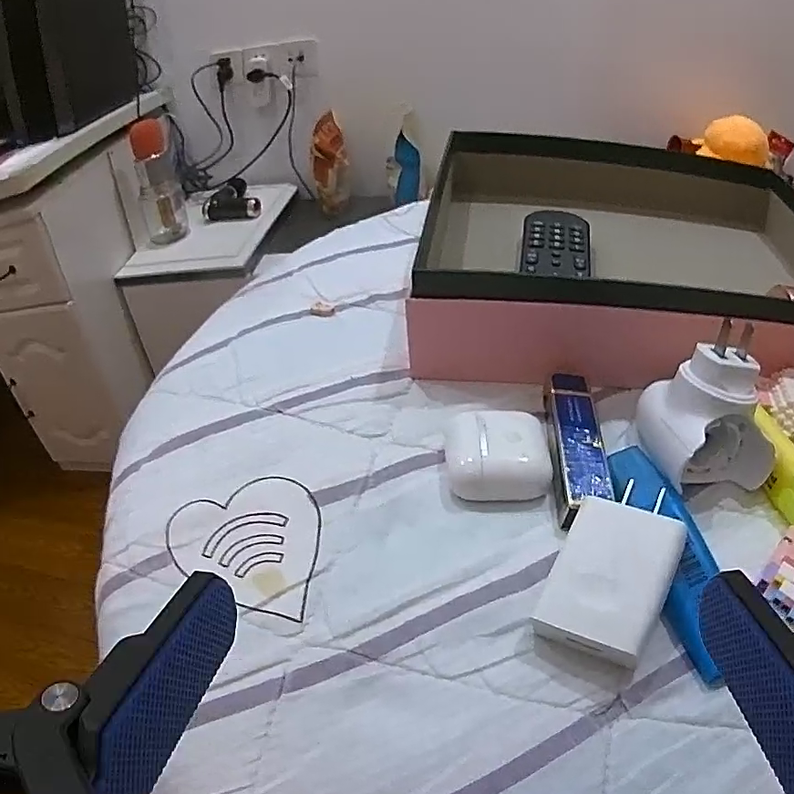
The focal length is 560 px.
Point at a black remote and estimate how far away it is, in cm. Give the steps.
Location: (557, 242)
Opposite edges: (520, 241), (590, 245)
Apparent span = sqrt((590 - 520)^2 + (245 - 241)^2) = 70 px
Physical span: about 4.4 cm
Depth = focal length * physical span / apparent span = 560 * 4.4 / 70 = 35.2 cm
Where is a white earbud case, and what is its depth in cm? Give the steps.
Location: (496, 454)
Opposite edges: (445, 456), (549, 456)
Apparent span = 549 - 445 = 104 px
Physical span: about 4.1 cm
Depth = focal length * physical span / apparent span = 560 * 4.1 / 104 = 22.1 cm
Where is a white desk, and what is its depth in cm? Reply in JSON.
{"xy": [20, 242], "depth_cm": 69.8}
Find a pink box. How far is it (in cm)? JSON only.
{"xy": [658, 338], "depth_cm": 25.1}
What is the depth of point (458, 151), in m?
0.411
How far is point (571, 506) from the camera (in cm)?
20.6
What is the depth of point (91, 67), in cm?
76.0
